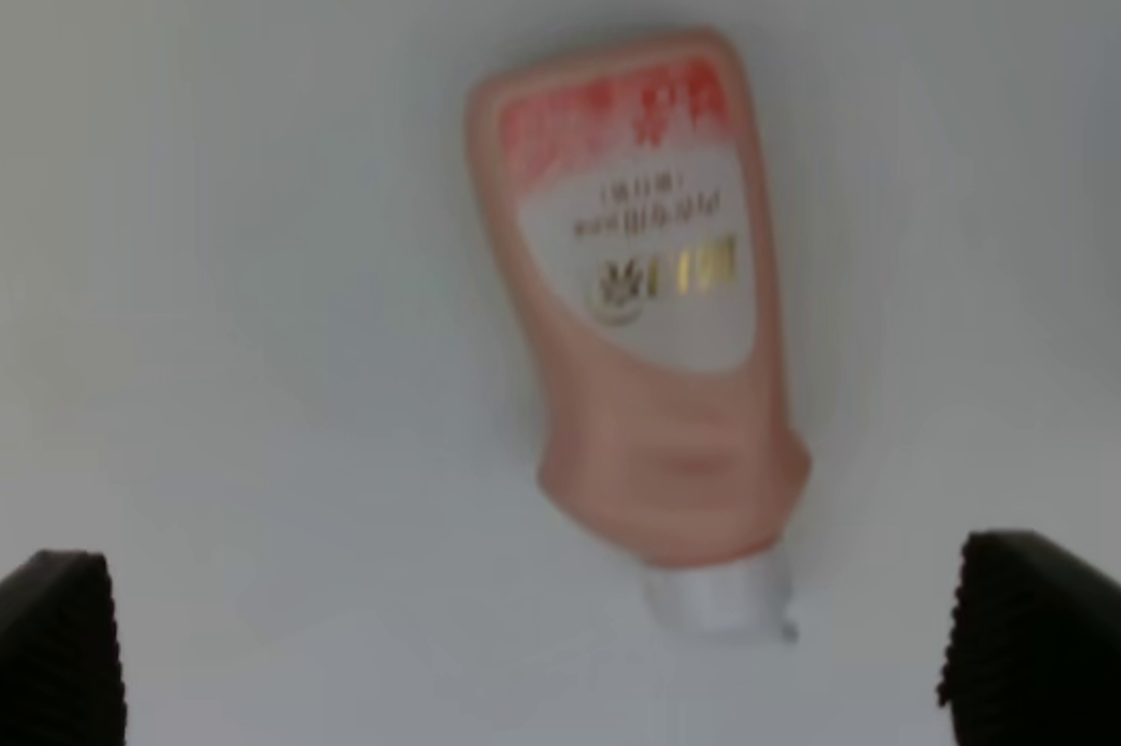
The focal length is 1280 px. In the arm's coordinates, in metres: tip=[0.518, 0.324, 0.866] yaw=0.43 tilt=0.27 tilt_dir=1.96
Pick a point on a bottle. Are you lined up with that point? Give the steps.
Bottle: pixel (616, 170)
Spot straight below the gripper: (509, 330)
Error right in the picture ≈ 0.019 m
Error up in the picture ≈ 0.034 m
Picture right, in the arm's axes = (cos(yaw), sin(yaw)) = (cos(0.43), sin(0.43)) = (0.909, 0.417)
Picture up, in the arm's axes = (-sin(yaw), cos(yaw)) = (-0.417, 0.909)
Move = error right · picture right + error up · picture up = 0.019 · (0.909, 0.417) + 0.034 · (-0.417, 0.909) = (0.003, 0.039) m
New position = tip + move = (0.518, 0.324) + (0.003, 0.039) = (0.521, 0.363) m
Distance to move = √(0.003² + 0.039²) = 0.039 m
Lined up (within 0.02 m)? 0.039 ≥ 0.02, so no
